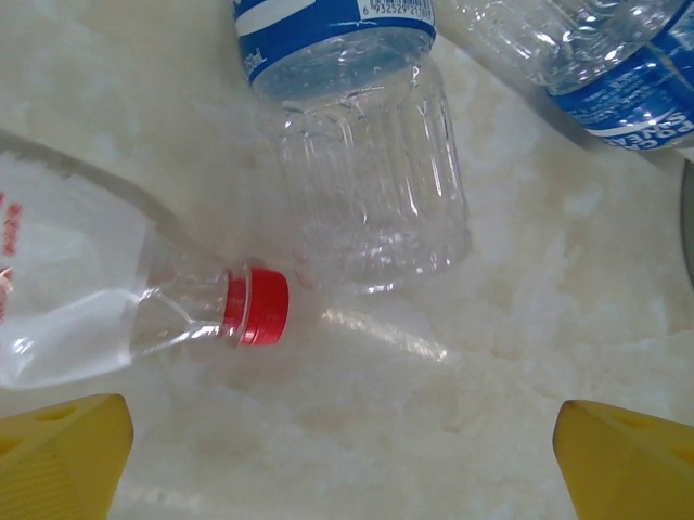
Poking the blue-labelled bottle at x=358, y=163 so it drifts toward the red-capped bottle at x=98, y=298: right or left side, as the camera sees it?
right
Suppose a hand presses on the camera-view left side of the red-capped bottle at x=98, y=298 and shoves it sideways; will the red-capped bottle at x=98, y=298 go toward the gripper or away from the gripper?
toward the gripper
Which direction should the blue-labelled bottle at x=358, y=163 be pushed, toward the camera or away from the camera, so it ends up the same distance from the lens as the red-capped bottle at x=98, y=298?
toward the camera
Suppose the lens is sharp at the distance of the blue-labelled bottle at x=358, y=163. Is the red-capped bottle at x=98, y=298 blurry from being behind the focus or in front of the focus?
in front of the focus
